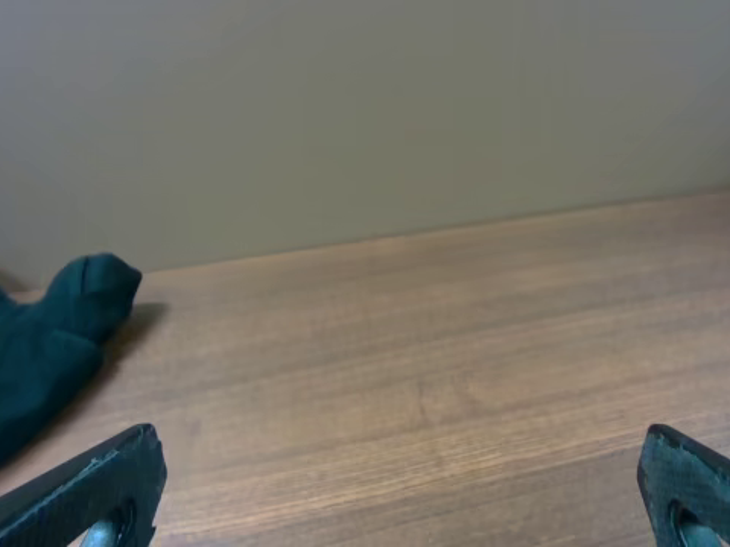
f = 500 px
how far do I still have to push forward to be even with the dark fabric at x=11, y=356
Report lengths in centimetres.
~23.5 cm
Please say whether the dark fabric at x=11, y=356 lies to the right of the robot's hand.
No
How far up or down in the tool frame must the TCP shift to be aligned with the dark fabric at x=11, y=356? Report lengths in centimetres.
Down: 14.7 cm
